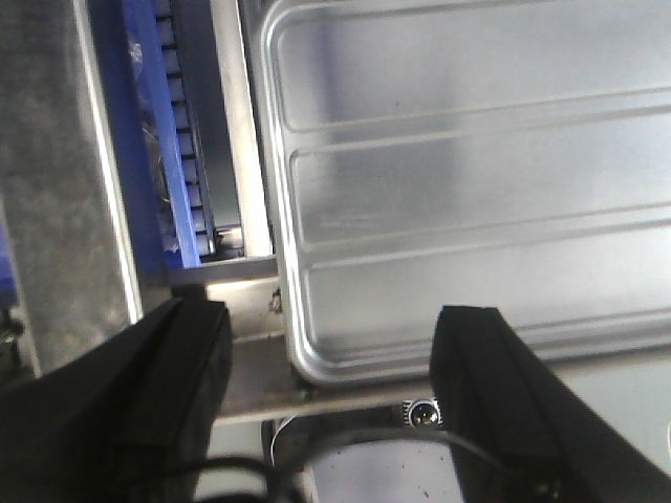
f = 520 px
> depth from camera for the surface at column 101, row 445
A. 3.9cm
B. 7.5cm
B. 7.5cm
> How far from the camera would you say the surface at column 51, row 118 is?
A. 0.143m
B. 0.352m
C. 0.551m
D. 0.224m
A. 0.143m
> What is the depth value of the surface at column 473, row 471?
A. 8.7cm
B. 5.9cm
A. 8.7cm
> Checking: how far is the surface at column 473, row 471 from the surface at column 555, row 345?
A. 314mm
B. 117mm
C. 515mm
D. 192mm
B. 117mm
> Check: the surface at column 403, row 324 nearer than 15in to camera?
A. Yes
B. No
A. Yes
